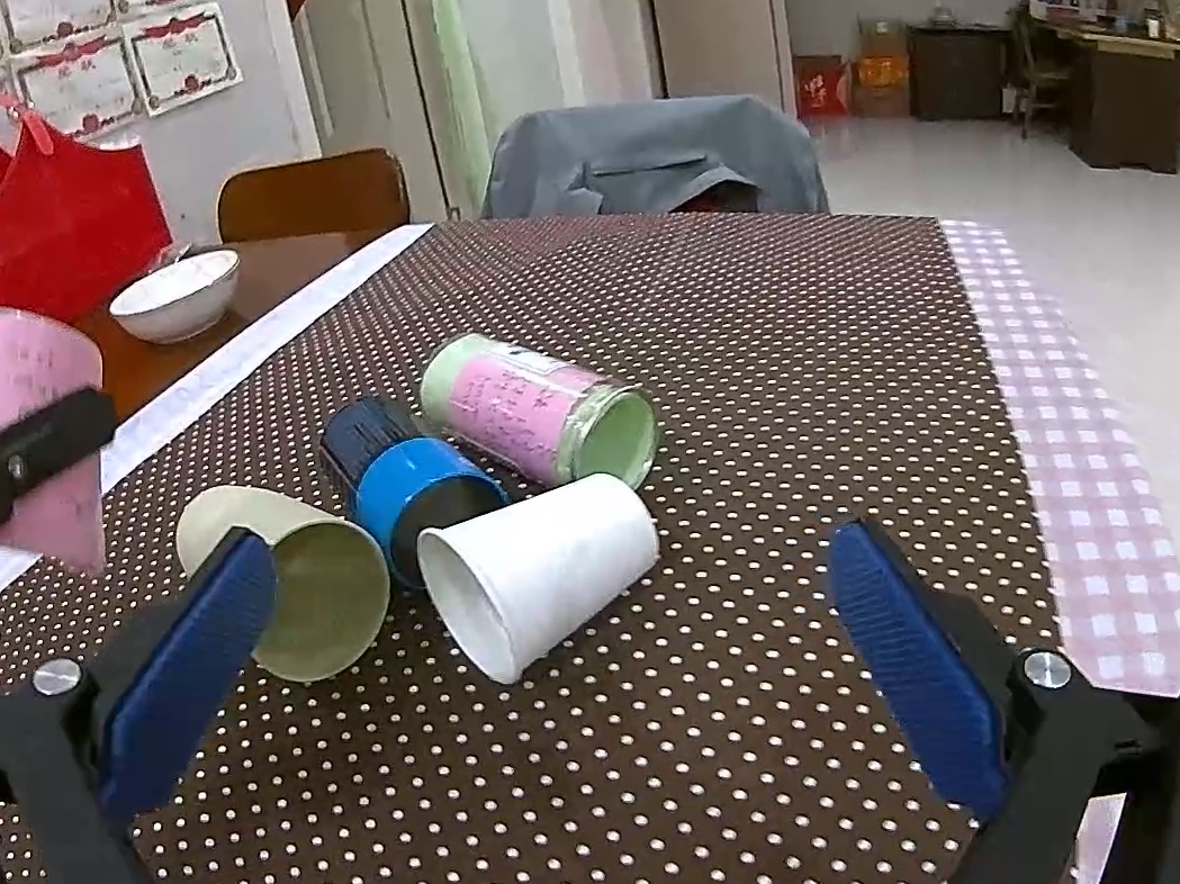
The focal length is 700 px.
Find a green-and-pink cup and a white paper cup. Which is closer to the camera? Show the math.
Green-and-pink cup: at (543, 411), depth ≈ 35.3 cm
White paper cup: at (538, 568), depth ≈ 26.2 cm
Comparison: 26.2 < 35.3
Closer: white paper cup
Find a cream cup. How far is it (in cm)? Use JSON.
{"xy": [302, 579], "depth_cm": 32.0}
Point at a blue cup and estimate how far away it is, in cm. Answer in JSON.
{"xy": [408, 478], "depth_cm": 31.3}
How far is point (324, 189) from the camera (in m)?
1.131
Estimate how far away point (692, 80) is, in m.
3.630
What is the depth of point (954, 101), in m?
3.784
